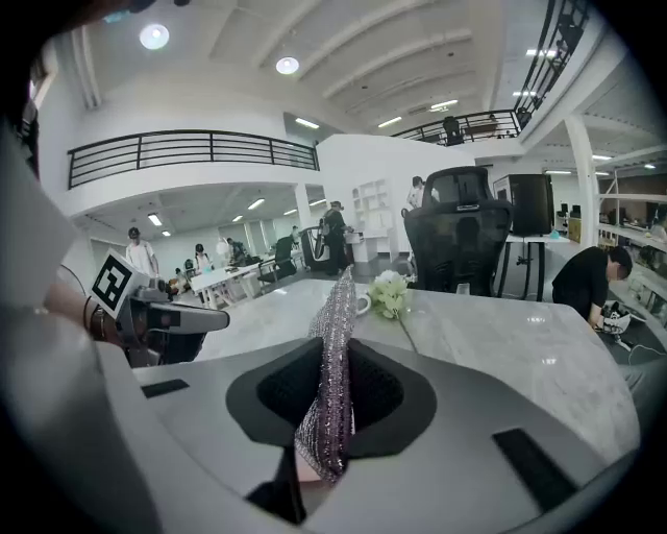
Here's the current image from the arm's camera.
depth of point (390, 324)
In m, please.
Around 0.39 m.
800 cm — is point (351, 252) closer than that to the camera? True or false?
True.
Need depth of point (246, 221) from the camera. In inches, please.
Around 183 in.
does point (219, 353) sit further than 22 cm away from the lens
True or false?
True.
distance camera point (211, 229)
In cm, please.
Around 414 cm.
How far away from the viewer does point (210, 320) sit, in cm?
Around 17 cm.
